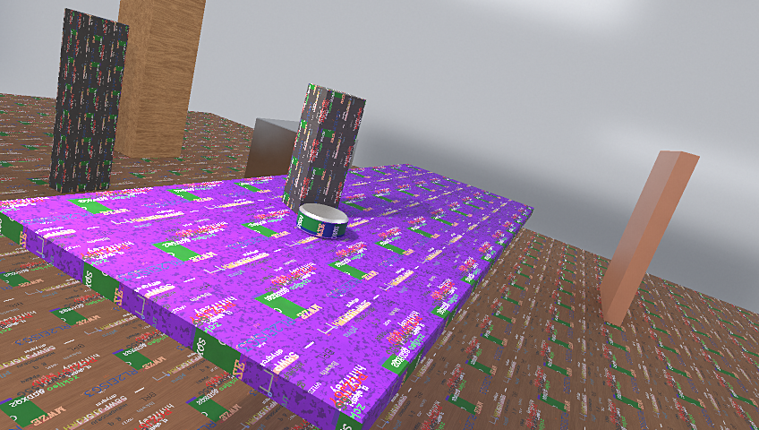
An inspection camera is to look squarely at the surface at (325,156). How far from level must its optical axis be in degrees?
0
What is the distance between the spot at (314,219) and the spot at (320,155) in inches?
5
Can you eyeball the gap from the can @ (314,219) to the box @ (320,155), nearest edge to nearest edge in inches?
1
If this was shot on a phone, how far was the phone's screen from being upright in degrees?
15
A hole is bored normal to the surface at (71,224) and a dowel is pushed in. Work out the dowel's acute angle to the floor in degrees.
90
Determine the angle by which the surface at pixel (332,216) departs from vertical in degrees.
89
